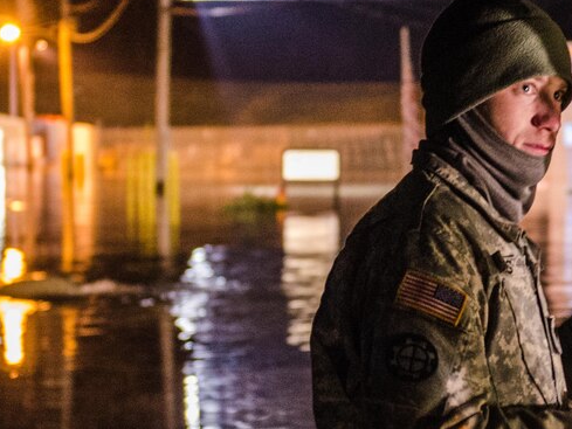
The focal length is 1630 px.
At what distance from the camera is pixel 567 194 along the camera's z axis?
3943 cm

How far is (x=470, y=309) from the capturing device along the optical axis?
2.68 metres

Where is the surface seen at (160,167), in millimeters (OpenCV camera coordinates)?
(-2619, -980, 34193)

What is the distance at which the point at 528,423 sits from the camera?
8.82 ft

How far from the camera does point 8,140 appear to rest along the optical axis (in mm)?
59345

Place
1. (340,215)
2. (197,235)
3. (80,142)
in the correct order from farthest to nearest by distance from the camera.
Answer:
(80,142), (340,215), (197,235)

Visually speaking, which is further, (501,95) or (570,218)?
(570,218)

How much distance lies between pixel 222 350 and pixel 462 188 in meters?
10.0

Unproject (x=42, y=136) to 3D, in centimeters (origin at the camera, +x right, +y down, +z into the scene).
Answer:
(-885, -285, 5956)

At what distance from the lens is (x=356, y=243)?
2894 mm

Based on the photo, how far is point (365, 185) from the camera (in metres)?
45.6

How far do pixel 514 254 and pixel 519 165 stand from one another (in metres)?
0.18

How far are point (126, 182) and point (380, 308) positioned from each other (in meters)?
44.8

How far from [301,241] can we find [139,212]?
8.07 m

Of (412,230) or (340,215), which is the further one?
(340,215)

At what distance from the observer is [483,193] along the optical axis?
9.49ft

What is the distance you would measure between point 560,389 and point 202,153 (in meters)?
52.9

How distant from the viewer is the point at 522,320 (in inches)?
111

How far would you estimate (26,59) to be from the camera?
173ft

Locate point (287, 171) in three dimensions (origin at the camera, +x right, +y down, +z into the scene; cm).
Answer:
(3, -91, 3433)

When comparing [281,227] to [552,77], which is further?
[281,227]

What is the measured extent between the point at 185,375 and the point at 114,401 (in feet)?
3.87

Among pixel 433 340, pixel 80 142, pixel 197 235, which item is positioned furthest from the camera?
pixel 80 142
